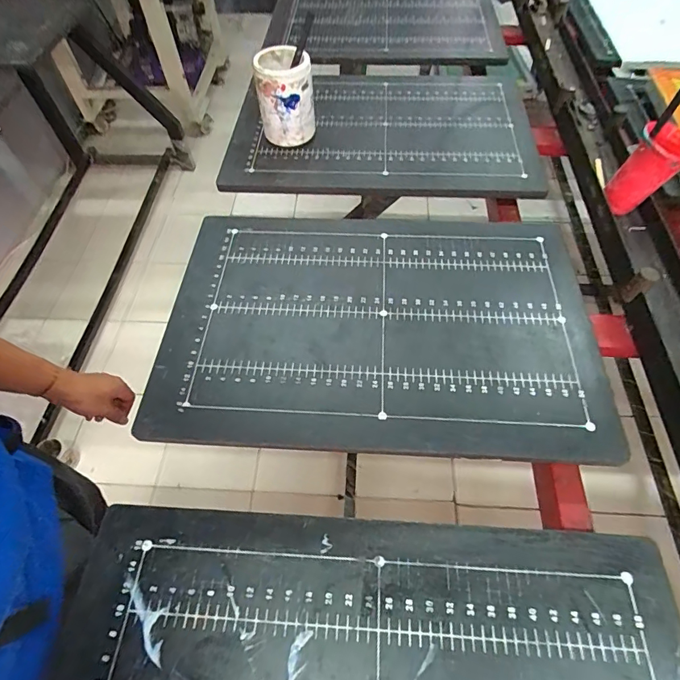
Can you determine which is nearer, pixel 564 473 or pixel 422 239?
pixel 564 473

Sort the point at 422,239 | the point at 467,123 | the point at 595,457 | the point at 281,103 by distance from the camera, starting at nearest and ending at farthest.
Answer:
the point at 595,457 → the point at 422,239 → the point at 281,103 → the point at 467,123

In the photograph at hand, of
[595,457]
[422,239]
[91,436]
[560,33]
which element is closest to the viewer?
[595,457]

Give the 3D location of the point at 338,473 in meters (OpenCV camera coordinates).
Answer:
(-0.006, 0.407, 1.312)

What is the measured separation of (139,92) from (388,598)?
2599 millimetres

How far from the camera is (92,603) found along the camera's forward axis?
442 millimetres

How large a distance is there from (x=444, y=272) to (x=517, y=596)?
0.44 m

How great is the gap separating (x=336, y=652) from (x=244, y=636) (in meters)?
0.09

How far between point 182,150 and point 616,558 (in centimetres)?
268.5

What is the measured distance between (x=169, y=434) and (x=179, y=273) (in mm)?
1701

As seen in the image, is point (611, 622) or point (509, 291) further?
point (509, 291)

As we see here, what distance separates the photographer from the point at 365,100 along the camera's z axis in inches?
39.40

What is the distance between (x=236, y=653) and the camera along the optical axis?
41.2 centimetres

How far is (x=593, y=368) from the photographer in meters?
0.57

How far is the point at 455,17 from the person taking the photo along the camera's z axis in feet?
4.01

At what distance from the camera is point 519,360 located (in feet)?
1.89

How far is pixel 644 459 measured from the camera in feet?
4.39

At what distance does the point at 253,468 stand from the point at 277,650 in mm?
1022

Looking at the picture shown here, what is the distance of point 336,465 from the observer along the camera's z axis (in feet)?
4.29

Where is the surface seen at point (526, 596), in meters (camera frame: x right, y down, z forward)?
(0.186, 0.256, 0.431)

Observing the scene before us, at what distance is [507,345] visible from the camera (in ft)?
1.96

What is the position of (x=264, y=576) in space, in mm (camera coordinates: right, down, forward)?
(-79, 245, 448)

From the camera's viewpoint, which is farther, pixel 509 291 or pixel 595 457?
pixel 509 291
